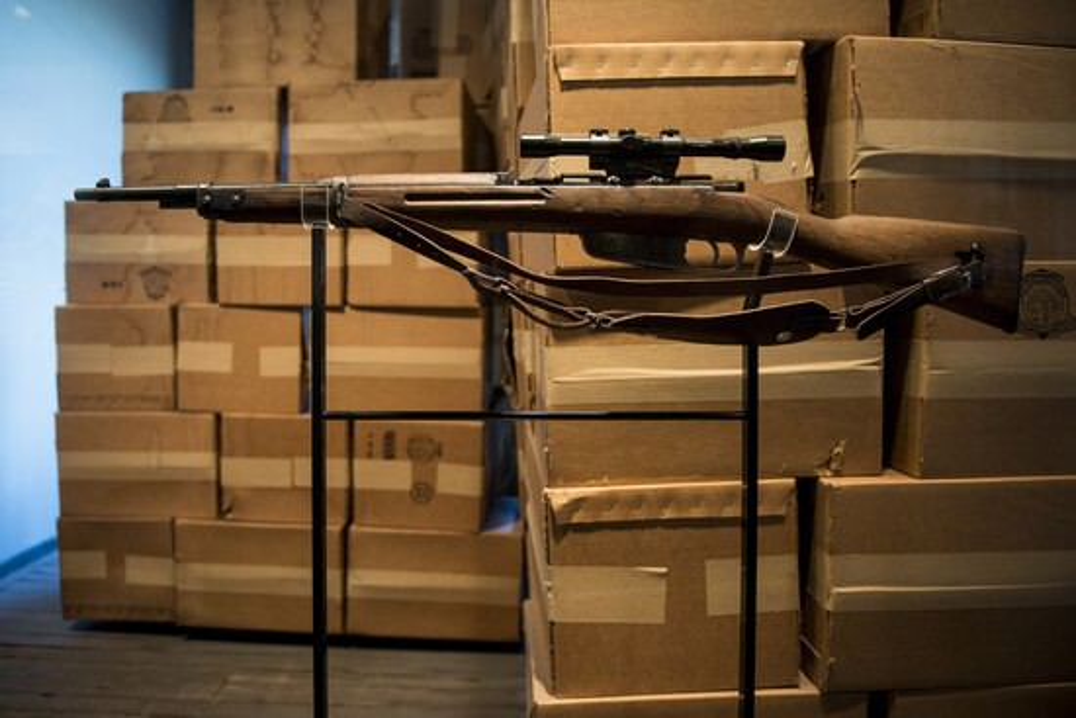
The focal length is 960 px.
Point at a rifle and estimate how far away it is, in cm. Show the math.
Position in the image: (646, 233)
Opposite edges: (75, 194), (1022, 272)
Size in pixels = sqrt((1022 - 75)^2 + (272 - 194)^2) = 950 px
Real size ≈ 103.6 cm
Distance = focal length * real size / size in pixels = 960 * 103.6 / 950 = 104.7 cm
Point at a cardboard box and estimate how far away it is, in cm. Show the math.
Position in the image: (705, 378)
Opposite edges: (537, 402), (881, 405)
Size in pixels = sqrt((881 - 537)^2 + (405 - 402)^2) = 344 px
Real size ≈ 45.6 cm
Distance = focal length * real size / size in pixels = 960 * 45.6 / 344 = 127.3 cm
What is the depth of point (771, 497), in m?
1.276
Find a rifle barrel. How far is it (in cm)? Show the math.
Position in the image: (143, 194)
Opposite edges: (75, 192), (196, 196)
Size in pixels = sqrt((196 - 75)^2 + (196 - 192)^2) = 121 px
Real size ≈ 13.0 cm
Distance = focal length * real size / size in pixels = 960 * 13.0 / 121 = 103.1 cm
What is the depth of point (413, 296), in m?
1.880
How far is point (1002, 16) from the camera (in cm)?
127.3
